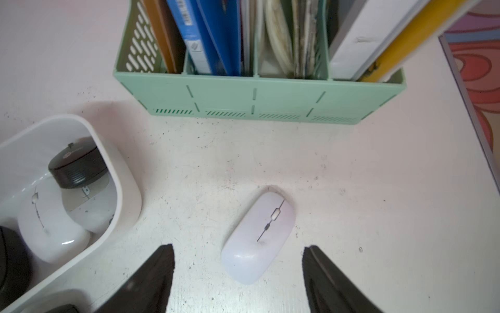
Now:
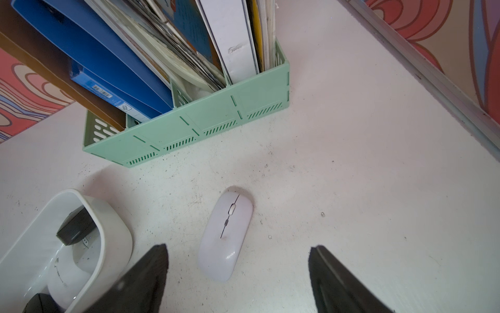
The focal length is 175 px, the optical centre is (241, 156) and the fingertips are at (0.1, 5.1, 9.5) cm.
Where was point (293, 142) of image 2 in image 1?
[350, 164]
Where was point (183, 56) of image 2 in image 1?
[302, 18]
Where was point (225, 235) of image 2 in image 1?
[263, 240]
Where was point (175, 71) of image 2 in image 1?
[268, 28]
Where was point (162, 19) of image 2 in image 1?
out of view
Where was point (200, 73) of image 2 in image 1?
[299, 46]
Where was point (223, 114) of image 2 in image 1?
[295, 105]
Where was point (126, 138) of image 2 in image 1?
[177, 84]
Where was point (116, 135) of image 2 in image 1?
[167, 75]
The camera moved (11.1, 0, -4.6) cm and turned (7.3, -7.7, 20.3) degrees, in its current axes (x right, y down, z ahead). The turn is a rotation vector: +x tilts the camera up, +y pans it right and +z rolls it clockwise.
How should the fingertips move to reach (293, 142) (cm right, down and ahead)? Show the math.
Match in image 1: (350, 164)
Lens distortion: small
Without the rotation = (350, 164) rotated by (-7.3, 7.7, -20.3) degrees = (385, 141)
Disparity in x = 385 - 293 = 92 px
Pixels from centre = 385 - 241 = 144 px
Depth = (focal length * move right - pixels from centre * move ahead) / disparity = (175 * 11.1 - 144 * (-4.6)) / 92 = (1942.5 - (-662.4)) / 92 = 2604.9 / 92 = 28.3 cm
Right of the camera: about 8.4 cm
Down from the camera: about -2.1 cm
From the fingertips = (right, down, depth) - fingertips = (8.4, -2.1, 28.3) - (0.1, 5.1, 9.5) = (8.3, -7.2, 18.8) cm
Is that point where the fingertips would close? no
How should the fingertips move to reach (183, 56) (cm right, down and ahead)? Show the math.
Match in image 1: (302, 18)
Lens distortion: small
Without the rotation = (302, 18) rotated by (-7.3, 7.7, -20.3) degrees = (276, 31)
Disparity in x = 276 - 183 = 93 px
Pixels from centre = 276 - 241 = 35 px
Depth = (focal length * move right - pixels from centre * move ahead) / disparity = (175 * 11.1 - 35 * (-4.6)) / 93 = (1942.5 - (-161)) / 93 = 2103.5 / 93 = 22.6 cm
Right of the camera: about -7.5 cm
Down from the camera: about -12.0 cm
From the fingertips = (right, down, depth) - fingertips = (-7.5, -12.0, 22.6) - (0.1, 5.1, 9.5) = (-7.6, -17.1, 13.1) cm
Is that point where the fingertips would close? no
